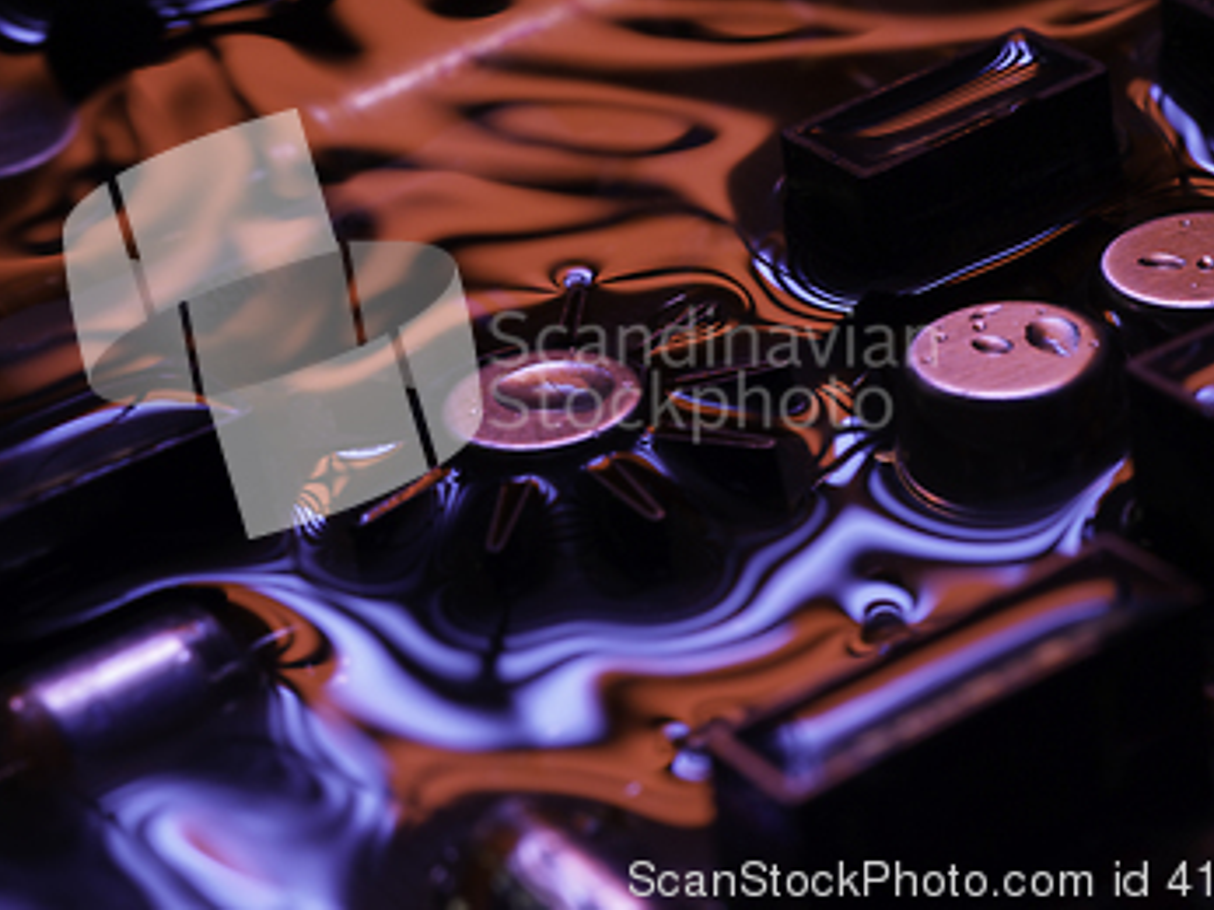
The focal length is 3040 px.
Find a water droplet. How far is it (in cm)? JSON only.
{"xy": [558, 386], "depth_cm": 11.0}
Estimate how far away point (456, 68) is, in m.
0.136
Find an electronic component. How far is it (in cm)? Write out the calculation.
Position in the image: (988, 729)
Edge pixels: (718, 817), (1201, 666)
Size in pixels = sqrt((1201 - 718)^2 + (817 - 666)^2) = 506 px
Real size: about 1.5 cm
Distance from the camera = focal length * real size / size in pixels = 3040 * 1.5 / 506 = 9.0 cm
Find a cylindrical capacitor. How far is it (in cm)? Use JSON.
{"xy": [117, 687], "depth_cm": 10.2}
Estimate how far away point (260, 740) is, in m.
0.102
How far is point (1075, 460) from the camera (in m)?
0.105
